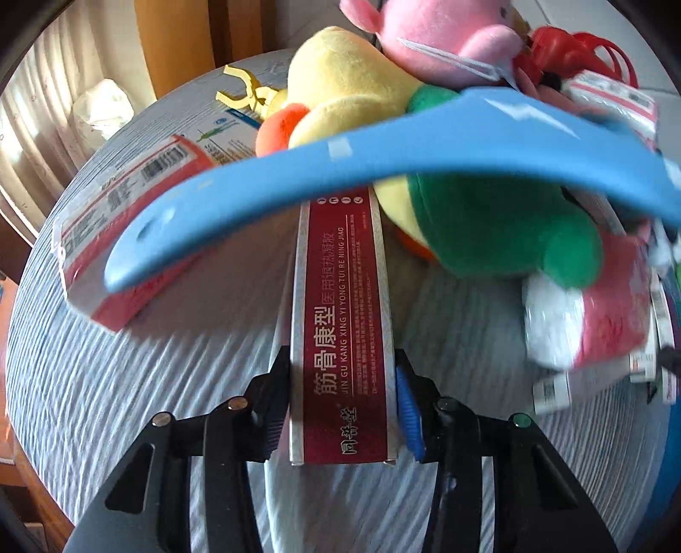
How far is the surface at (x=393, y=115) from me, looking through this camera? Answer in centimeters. 10 centimeters
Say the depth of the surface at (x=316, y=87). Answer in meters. 0.11 meters
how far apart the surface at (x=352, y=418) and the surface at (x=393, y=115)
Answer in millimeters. 132 millimeters
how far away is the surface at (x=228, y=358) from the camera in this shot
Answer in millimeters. 128 millimeters
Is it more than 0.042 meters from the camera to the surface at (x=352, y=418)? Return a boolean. True
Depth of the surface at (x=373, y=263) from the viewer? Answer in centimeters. 12 centimeters
